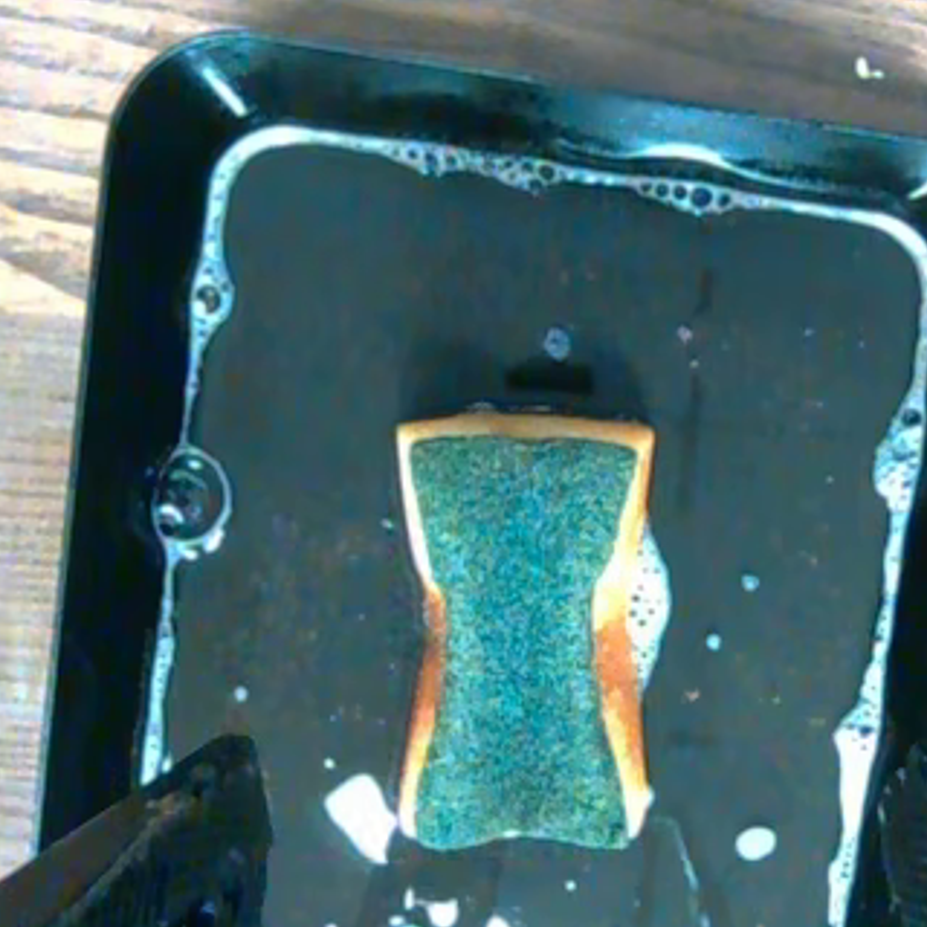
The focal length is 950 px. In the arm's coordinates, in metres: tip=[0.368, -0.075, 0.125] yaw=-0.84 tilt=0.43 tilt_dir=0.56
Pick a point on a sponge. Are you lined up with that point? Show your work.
Sponge: pixel (525, 630)
Spot straight below the gripper: (537, 608)
Gap right in the picture ≈ -0.001 m
Gap up in the picture ≈ -0.004 m
Picture right, in the arm's axes = (cos(yaw), sin(yaw)) = (cos(-0.84), sin(-0.84)) = (0.667, -0.745)
Picture up, in the arm's axes = (-sin(yaw), cos(yaw)) = (0.745, 0.667)
Move = gap right · picture right + gap up · picture up = -0.001 · (0.667, -0.745) + (-0.004) · (0.745, 0.667) = (-0.004, -0.002) m
Target = tip + move = (0.368, -0.075) + (-0.004, -0.002) = (0.364, -0.077) m
Length of the move = √((-0.004)² + (-0.002)²) = 0.004 m
Lined up (within 0.02 m)? 0.004 < 0.02, so yes
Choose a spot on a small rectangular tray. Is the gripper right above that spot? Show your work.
Small rectangular tray: pixel (143, 369)
Spot straight below the gripper: (537, 608)
Gap right in the picture ≈ -0.082 m
Gap up in the picture ≈ 0.048 m
Picture right, in the arm's axes = (cos(yaw), sin(yaw)) = (cos(-0.84), sin(-0.84)) = (0.667, -0.745)
Picture up, in the arm's axes = (-sin(yaw), cos(yaw)) = (0.745, 0.667)
Move = gap right · picture right + gap up · picture up = -0.082 · (0.667, -0.745) + 0.048 · (0.745, 0.667) = (-0.019, 0.093) m
Target = tip + move = (0.368, -0.075) + (-0.019, 0.093) = (0.349, 0.018) m
Length of the move = √((-0.019)² + 0.093²) = 0.095 m
Lined up (within 0.02 m)? 0.095 ≥ 0.02, so no
